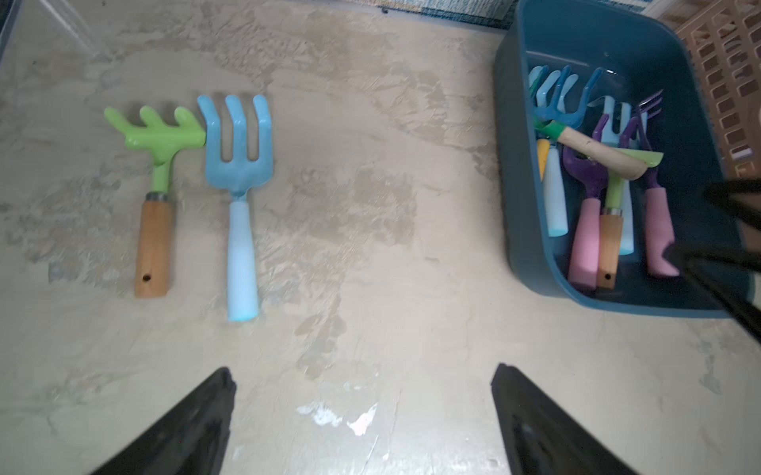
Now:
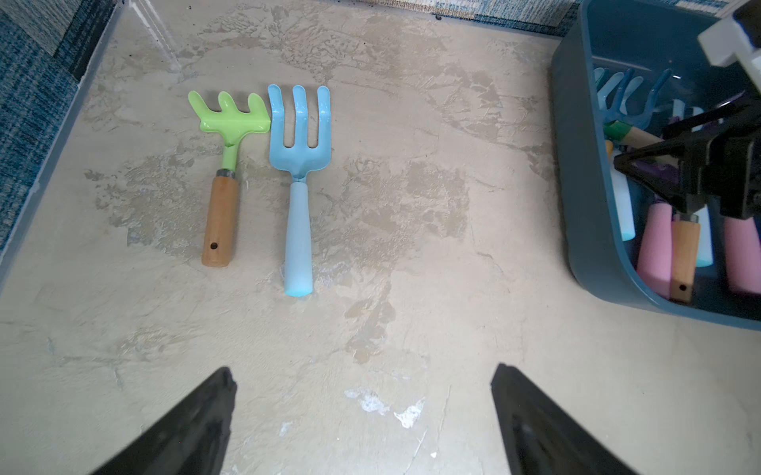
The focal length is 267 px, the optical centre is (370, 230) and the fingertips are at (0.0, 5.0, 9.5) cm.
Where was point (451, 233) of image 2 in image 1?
[399, 240]
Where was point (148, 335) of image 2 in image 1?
[82, 377]
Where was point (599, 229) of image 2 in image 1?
[532, 231]
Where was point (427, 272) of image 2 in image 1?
[376, 281]
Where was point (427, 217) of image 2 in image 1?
[375, 226]
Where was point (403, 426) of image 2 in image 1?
[356, 434]
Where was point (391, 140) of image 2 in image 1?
[336, 148]
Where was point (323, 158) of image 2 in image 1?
[265, 171]
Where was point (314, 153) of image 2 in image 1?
[255, 166]
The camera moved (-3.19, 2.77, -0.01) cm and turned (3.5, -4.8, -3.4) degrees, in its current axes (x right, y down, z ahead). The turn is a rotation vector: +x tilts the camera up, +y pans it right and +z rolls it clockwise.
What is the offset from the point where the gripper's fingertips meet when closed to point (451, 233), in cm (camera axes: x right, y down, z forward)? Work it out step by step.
Same point in image 1: (399, 240)
Lens distortion: small
Corrected for the turn = (399, 240) rotated by (-3.5, 4.8, 3.4) degrees = (421, 259)
Disparity in x = 421 - 451 = -30 px
Pixels from centre = 421 - 370 = 51 px
Depth = (focal length * move right - pixels from centre * move ahead) / disparity = (267 * (-3.19) - 51 * (-0.01)) / (-30) = (-851.73 - (-0.51)) / (-30) = -851.22 / (-30) = 28.4 cm
Right of the camera = (x - centre x) * depth / focal length = (451 - 370) * 28.4 / 267 = 8.6 cm
Down from the camera = (y - centre y) * depth / focal length = (233 - 230) * 28.4 / 267 = 0.3 cm
Offset = (right, down, depth) - fingertips = (8.6, 0.3, 28.4) - (0.0, 5.0, 9.5) = (8.6, -4.7, 18.9) cm
Between the fingers? no
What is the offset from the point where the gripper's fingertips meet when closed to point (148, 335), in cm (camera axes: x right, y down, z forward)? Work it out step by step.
Same point in image 1: (82, 377)
Lens distortion: small
Corrected for the turn = (82, 377) rotated by (-3.5, 4.8, 3.4) degrees = (110, 369)
Disparity in x = 110 - 148 = -38 px
Pixels from centre = 110 - 370 = -260 px
Depth = (focal length * move right - pixels from centre * move ahead) / disparity = (267 * (-3.19) - (-260) * (-0.01)) / (-38) = (-851.73 - 2.6) / (-38) = -854.33 / (-38) = 22.5 cm
Right of the camera ~ -18.8 cm
Down from the camera ~ 8.4 cm
Offset = (right, down, depth) - fingertips = (-18.8, 8.4, 22.5) - (0.0, 5.0, 9.5) = (-18.8, 3.4, 13.0) cm
Between the fingers? no
